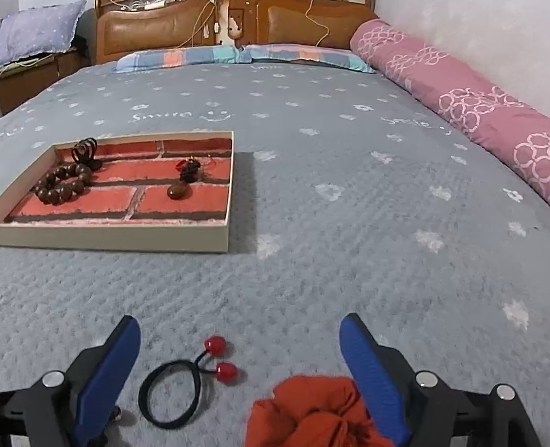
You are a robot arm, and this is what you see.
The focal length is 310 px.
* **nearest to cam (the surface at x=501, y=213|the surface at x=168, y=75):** surface at x=501, y=213
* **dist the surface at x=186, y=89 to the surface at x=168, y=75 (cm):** 31.6
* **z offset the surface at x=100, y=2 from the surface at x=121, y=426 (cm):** 124.1
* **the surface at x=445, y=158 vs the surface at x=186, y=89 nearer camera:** surface at x=445, y=158
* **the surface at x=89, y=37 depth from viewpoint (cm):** 148.4
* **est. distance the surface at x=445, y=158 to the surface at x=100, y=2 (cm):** 215.4
